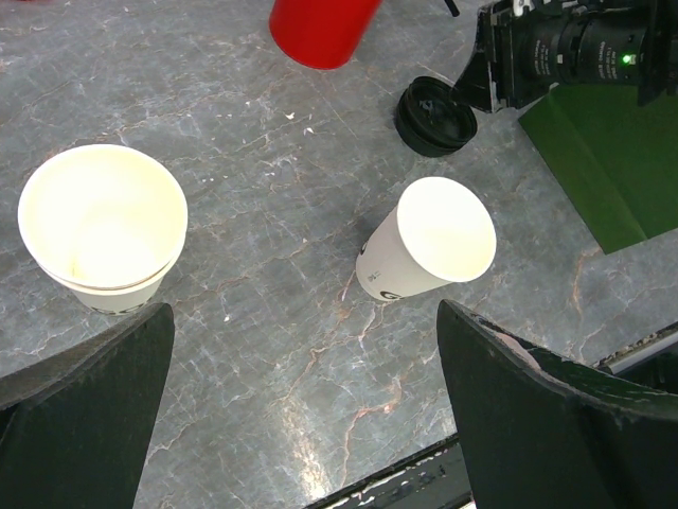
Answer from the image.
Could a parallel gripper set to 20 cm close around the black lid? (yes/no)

Yes

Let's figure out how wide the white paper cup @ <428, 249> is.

11.1 cm

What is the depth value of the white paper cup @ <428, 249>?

34.9 cm

